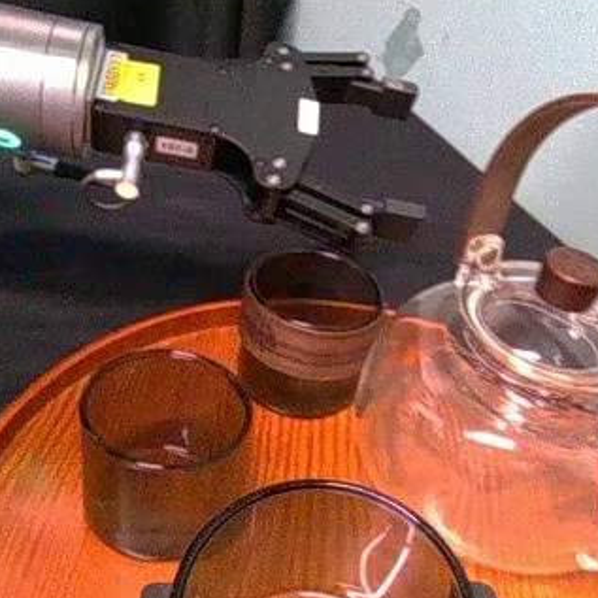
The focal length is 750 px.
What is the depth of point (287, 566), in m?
0.201
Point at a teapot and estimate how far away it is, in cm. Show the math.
Position in the image: (519, 412)
Endpoints: (552, 103), (558, 573)
Apparent span = √((558 − 552)² + (573 − 103)²) = 470 px
Physical span ≈ 18.5 cm
Depth = focal length × physical span / apparent span = 750 × 18.5 / 470 = 29.5 cm
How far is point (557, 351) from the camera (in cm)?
29.2
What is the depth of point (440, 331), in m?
0.317
